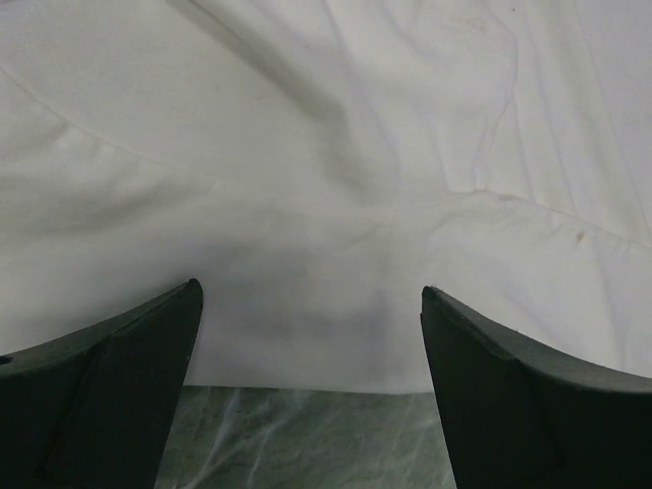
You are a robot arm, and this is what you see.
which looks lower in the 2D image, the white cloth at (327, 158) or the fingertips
the fingertips
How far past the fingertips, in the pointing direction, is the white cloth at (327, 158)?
2.6in
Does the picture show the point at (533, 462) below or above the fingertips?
below
